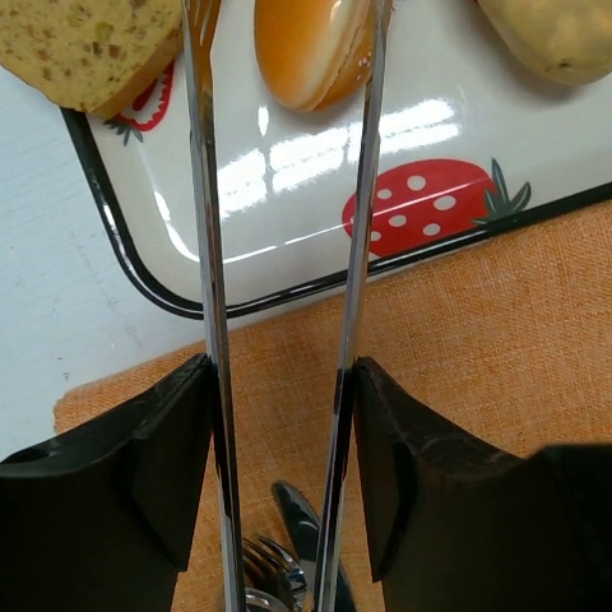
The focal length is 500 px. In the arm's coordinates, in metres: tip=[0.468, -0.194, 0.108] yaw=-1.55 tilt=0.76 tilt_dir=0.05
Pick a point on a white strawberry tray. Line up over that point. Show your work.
White strawberry tray: at (286, 191)
Spot straight below the gripper: (295, 327)
Offset right in the picture ~ -0.005 m
Offset up in the picture ~ 0.060 m
Picture right, in the arm's axes = (cos(yaw), sin(yaw)) = (cos(-1.55), sin(-1.55)) = (0.021, -1.000)
Picture up, in the arm's axes = (-sin(yaw), cos(yaw)) = (1.000, 0.021)
Move = offset right * picture right + offset up * picture up = -0.005 * (0.021, -1.000) + 0.060 * (1.000, 0.021) = (0.060, 0.006) m
Goal = tip + move = (0.468, -0.194) + (0.060, 0.006) = (0.528, -0.188) m
Length of the move = sqrt(0.060**2 + 0.006**2) = 0.060 m
Lined up to begin with (within 0.02 m)? 0.060 >= 0.02, so no
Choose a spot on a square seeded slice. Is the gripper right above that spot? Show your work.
Square seeded slice: at (75, 45)
Spot straight below the gripper: (295, 327)
Offset right in the picture ~ -0.082 m
Offset up in the picture ~ 0.111 m
Picture right, in the arm's axes = (cos(yaw), sin(yaw)) = (cos(-1.55), sin(-1.55)) = (0.021, -1.000)
Picture up, in the arm's axes = (-sin(yaw), cos(yaw)) = (1.000, 0.021)
Move = offset right * picture right + offset up * picture up = -0.082 * (0.021, -1.000) + 0.111 * (1.000, 0.021) = (0.109, 0.084) m
Goal = tip + move = (0.468, -0.194) + (0.109, 0.084) = (0.577, -0.110) m
Length of the move = sqrt(0.109**2 + 0.084**2) = 0.138 m
Lined up (within 0.02 m)? 0.138 >= 0.02, so no
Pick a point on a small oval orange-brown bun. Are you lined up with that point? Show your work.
Small oval orange-brown bun: at (311, 51)
Spot straight below the gripper: (295, 327)
Offset right in the picture ~ 0.007 m
Offset up in the picture ~ 0.104 m
Picture right, in the arm's axes = (cos(yaw), sin(yaw)) = (cos(-1.55), sin(-1.55)) = (0.021, -1.000)
Picture up, in the arm's axes = (-sin(yaw), cos(yaw)) = (1.000, 0.021)
Move = offset right * picture right + offset up * picture up = 0.007 * (0.021, -1.000) + 0.104 * (1.000, 0.021) = (0.104, -0.005) m
Goal = tip + move = (0.468, -0.194) + (0.104, -0.005) = (0.572, -0.199) m
Length of the move = sqrt(0.104**2 + (-0.005)**2) = 0.104 m
Lined up (within 0.02 m)? 0.104 >= 0.02, so no
